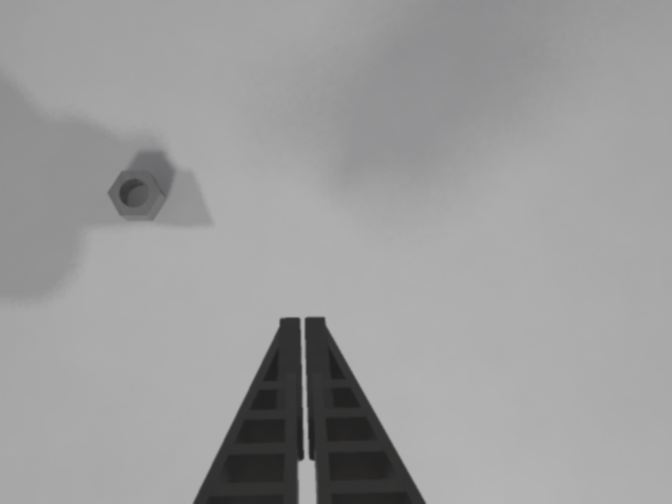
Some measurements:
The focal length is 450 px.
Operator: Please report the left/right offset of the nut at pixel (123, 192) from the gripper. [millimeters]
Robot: left by 75 millimeters
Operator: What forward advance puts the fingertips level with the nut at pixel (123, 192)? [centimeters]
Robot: 7.7 centimeters
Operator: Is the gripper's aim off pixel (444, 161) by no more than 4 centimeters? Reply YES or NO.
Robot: NO
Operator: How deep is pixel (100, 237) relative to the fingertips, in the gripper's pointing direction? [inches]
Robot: 2.7 inches
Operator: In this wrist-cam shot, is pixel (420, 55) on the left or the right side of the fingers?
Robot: right
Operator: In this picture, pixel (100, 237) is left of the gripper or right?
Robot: left
